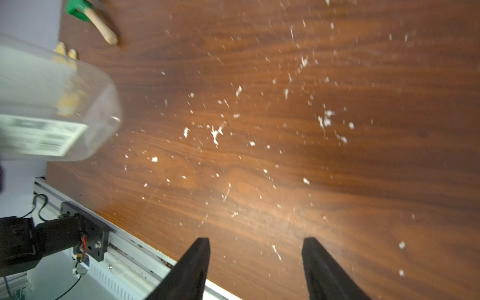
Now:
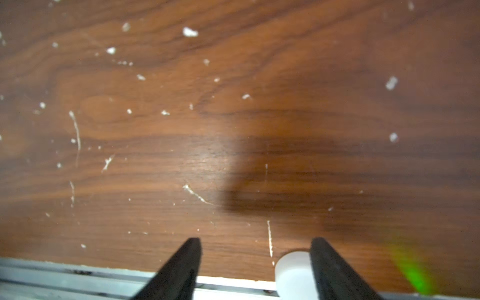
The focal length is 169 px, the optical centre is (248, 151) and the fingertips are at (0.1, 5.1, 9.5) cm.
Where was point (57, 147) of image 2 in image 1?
[211, 194]
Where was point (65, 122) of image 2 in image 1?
[224, 186]
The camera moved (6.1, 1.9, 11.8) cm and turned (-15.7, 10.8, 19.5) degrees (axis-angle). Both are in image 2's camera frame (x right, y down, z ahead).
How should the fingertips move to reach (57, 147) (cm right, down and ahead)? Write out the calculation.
Match in image 1: (211, 194)
Lens distortion: small
Without the rotation = (211, 194) rotated by (15.7, -10.8, -19.5) degrees = (188, 164)
Shift in x = 188 − 57 = 131 px
Pixels from centre = 188 − 248 = -60 px
Depth = (focal length × move right − pixels from centre × move ahead) ÷ shift = (169 × 6.1 − (-60) × 11.8) ÷ 131 = (1030.9 − (-708)) ÷ 131 = 1738.9 ÷ 131 = 13.3 cm
Right of the camera = (x − centre x) × depth ÷ focal length = (57 − 248) × 13.3 ÷ 169 = -15.0 cm
Down from the camera = (y − centre y) × depth ÷ focal length = (147 − 151) × 13.3 ÷ 169 = -0.3 cm
Offset = (right, down, depth) − fingertips = (-15.0, -0.3, 13.3) − (0.1, 5.1, 9.5) = (-15.1, -5.4, 3.8) cm
Between the fingers? no
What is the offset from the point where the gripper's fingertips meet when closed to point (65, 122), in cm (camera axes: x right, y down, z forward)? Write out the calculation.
Match in image 1: (224, 186)
Lens distortion: small
Without the rotation = (224, 186) rotated by (15.7, -10.8, -19.5) degrees = (197, 152)
Shift in x = 197 − 65 = 132 px
Pixels from centre = 197 − 248 = -51 px
Depth = (focal length × move right − pixels from centre × move ahead) ÷ shift = (169 × 6.1 − (-51) × 11.8) ÷ 132 = (1030.9 − (-601.8)) ÷ 132 = 1632.7 ÷ 132 = 12.4 cm
Right of the camera = (x − centre x) × depth ÷ focal length = (65 − 248) × 12.4 ÷ 169 = -13.4 cm
Down from the camera = (y − centre y) × depth ÷ focal length = (122 − 151) × 12.4 ÷ 169 = -2.1 cm
Offset = (right, down, depth) − fingertips = (-13.4, -2.1, 12.4) − (0.1, 5.1, 9.5) = (-13.5, -7.2, 2.9) cm
Between the fingers? no
